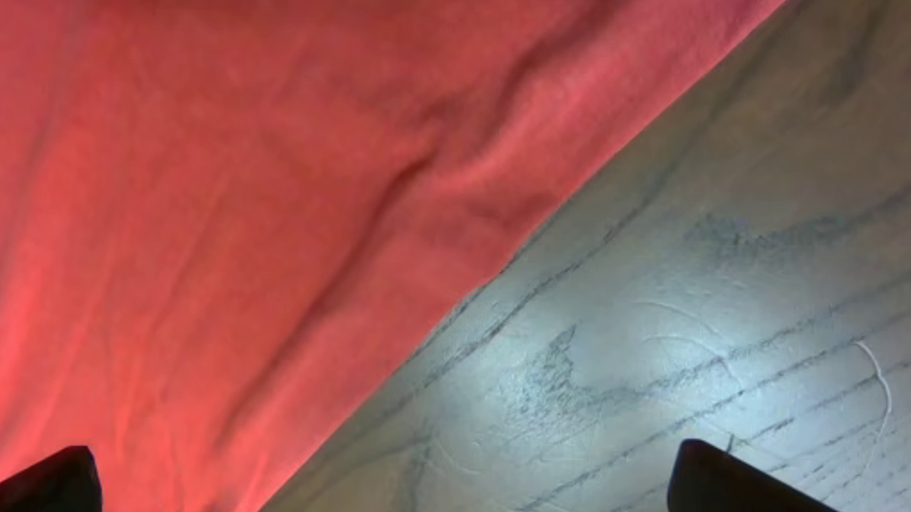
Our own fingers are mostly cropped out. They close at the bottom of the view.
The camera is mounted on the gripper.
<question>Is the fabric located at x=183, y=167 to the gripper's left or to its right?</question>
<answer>Left</answer>
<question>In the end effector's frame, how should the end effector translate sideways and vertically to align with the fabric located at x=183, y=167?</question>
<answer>Left: 2.8 in, then up: 0.8 in</answer>
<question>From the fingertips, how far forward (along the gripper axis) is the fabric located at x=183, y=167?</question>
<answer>Approximately 5.2 in</answer>
